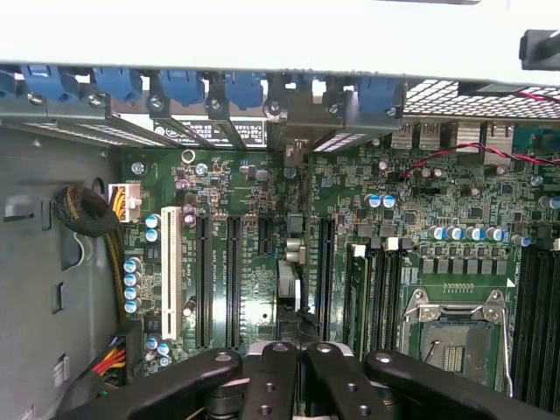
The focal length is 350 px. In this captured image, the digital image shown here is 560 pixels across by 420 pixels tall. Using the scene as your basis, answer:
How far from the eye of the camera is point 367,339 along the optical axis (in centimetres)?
23.9

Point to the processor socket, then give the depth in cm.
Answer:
(455, 336), 24.1 cm

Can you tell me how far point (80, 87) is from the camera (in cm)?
11.4

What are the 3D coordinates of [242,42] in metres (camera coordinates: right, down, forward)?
(-0.008, -0.038, 0.077)

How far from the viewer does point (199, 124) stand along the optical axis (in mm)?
135

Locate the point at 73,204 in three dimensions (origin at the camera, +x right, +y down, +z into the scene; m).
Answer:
(-0.100, -0.005, 0.165)

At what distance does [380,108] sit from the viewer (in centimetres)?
11.3

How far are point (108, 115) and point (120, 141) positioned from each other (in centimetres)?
7.5

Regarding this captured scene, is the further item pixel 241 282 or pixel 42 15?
pixel 241 282

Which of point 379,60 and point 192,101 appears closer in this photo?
point 379,60

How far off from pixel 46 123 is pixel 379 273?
0.203 metres

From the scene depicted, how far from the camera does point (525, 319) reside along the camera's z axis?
24.3 cm

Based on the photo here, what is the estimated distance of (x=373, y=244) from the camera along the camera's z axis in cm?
21.7

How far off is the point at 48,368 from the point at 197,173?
132 mm

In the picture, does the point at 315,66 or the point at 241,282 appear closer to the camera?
the point at 315,66

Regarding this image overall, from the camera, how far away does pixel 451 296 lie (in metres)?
0.239

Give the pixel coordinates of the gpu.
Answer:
(289, 283)

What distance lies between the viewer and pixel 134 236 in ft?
0.746

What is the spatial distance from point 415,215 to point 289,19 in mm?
187

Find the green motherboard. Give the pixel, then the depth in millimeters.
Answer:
(255,263), 233 millimeters
